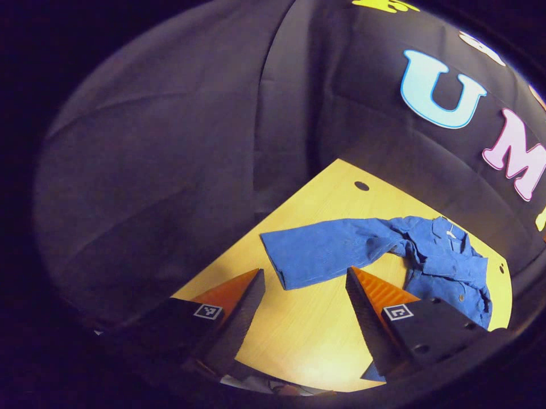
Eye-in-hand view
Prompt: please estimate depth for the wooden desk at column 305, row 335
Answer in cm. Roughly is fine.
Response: 21 centimeters

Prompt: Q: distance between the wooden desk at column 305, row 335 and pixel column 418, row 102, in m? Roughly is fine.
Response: 0.76 meters

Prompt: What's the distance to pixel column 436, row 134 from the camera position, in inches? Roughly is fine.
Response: 15 inches

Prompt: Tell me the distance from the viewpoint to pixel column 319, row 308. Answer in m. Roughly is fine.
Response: 0.25 meters

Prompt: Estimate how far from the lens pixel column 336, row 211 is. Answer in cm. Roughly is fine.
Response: 46 centimeters

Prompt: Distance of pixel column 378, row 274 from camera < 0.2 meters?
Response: no

